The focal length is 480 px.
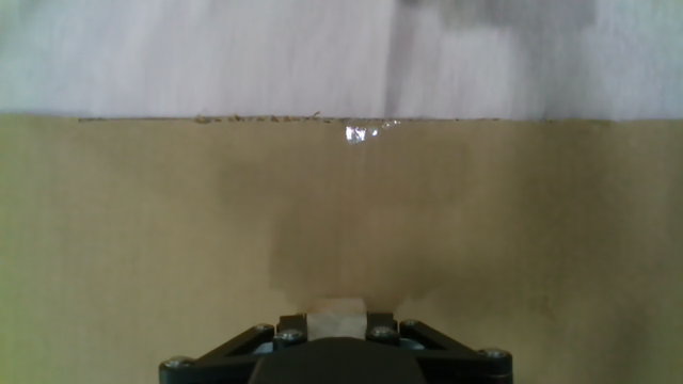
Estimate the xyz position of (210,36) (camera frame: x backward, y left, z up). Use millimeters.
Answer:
(-276, 76, 86)

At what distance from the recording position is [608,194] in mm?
275

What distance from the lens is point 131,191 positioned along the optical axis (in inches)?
10.57

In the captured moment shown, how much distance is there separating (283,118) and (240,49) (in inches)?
1.85

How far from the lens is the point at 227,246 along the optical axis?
0.881 feet

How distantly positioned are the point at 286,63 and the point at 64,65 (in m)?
0.125

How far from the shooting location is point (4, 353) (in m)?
0.264

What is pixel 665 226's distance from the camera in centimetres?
27.5

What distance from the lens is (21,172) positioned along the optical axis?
267 mm

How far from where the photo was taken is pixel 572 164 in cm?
27.5

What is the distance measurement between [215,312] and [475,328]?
145mm

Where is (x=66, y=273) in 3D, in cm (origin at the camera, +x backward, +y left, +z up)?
(-26.6, 15.2, -4.7)

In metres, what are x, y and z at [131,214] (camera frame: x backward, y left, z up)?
(-0.268, 0.118, -0.015)

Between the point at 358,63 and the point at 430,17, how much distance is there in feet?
0.164

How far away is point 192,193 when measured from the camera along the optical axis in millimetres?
269

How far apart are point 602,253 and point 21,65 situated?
1.128ft

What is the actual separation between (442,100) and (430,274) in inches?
3.92

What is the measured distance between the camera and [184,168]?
270mm
